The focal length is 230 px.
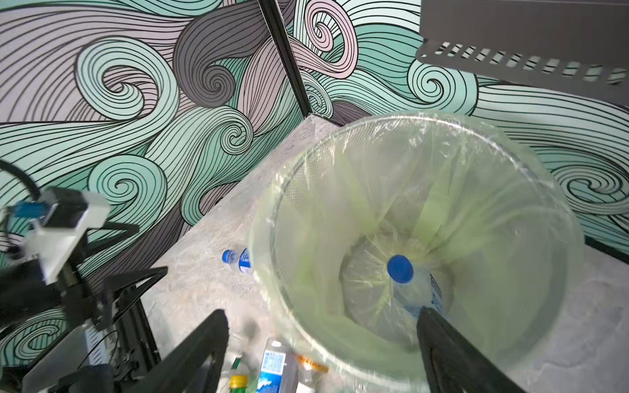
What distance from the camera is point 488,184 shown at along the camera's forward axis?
0.243m

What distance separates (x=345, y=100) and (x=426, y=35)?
0.440m

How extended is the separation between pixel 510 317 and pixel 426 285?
25.0 centimetres

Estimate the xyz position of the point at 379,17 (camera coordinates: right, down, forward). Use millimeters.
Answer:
(122, -316, 418)

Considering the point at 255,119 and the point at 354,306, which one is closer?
the point at 354,306

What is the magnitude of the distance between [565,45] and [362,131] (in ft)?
0.604

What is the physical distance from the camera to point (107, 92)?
47.0 cm

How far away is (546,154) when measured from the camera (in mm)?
369

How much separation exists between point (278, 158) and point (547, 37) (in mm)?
629

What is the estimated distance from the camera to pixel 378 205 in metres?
0.395

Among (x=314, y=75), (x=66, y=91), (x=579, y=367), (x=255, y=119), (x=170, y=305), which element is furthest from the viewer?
(x=255, y=119)

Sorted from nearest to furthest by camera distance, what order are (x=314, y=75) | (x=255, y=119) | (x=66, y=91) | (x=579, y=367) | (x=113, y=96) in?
1. (x=579, y=367)
2. (x=66, y=91)
3. (x=113, y=96)
4. (x=314, y=75)
5. (x=255, y=119)

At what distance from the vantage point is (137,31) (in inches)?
17.98

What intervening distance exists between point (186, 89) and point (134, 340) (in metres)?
0.563

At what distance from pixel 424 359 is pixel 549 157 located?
47.0cm

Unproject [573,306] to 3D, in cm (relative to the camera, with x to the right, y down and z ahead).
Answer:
(41.7, 16.6, 35.2)

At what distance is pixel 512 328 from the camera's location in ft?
0.539

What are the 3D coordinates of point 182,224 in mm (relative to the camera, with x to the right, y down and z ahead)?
(-406, 82, 715)

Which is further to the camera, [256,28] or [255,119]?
[255,119]

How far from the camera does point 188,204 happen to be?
700 millimetres

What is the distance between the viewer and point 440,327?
0.079 m

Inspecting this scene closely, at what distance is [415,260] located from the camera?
441 millimetres
